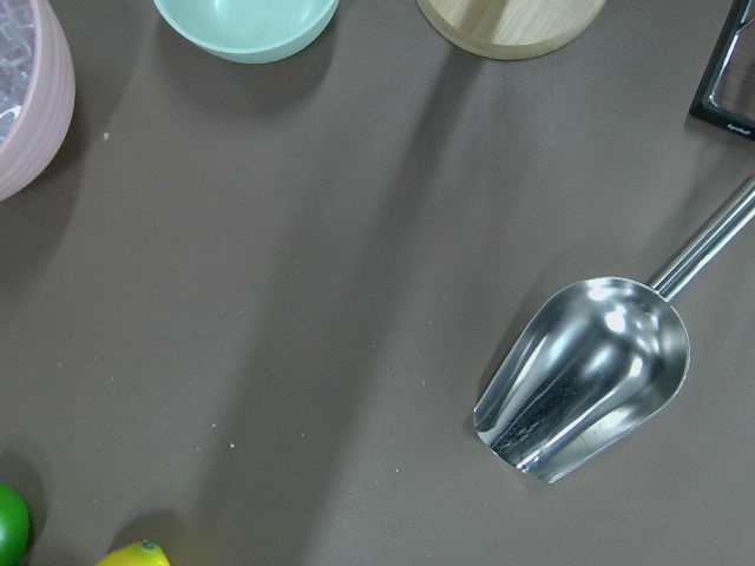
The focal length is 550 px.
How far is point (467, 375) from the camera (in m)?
0.383
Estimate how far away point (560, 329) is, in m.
0.357
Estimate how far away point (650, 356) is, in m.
0.346
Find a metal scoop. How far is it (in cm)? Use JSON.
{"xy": [584, 377], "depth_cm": 35.5}
